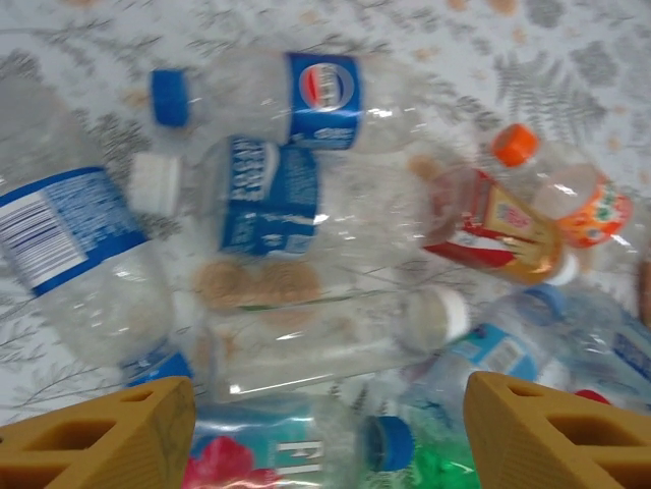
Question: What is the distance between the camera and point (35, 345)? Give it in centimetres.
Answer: It's roughly 20.2 cm from the lens.

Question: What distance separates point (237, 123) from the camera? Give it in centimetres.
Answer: I'd say 21.6 cm.

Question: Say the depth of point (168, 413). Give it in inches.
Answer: Approximately 3.2 in.

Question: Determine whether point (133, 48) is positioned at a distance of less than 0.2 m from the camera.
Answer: nope

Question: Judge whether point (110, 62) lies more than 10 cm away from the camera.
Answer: yep

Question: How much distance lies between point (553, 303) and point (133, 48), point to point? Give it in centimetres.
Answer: They're about 33.9 cm apart.

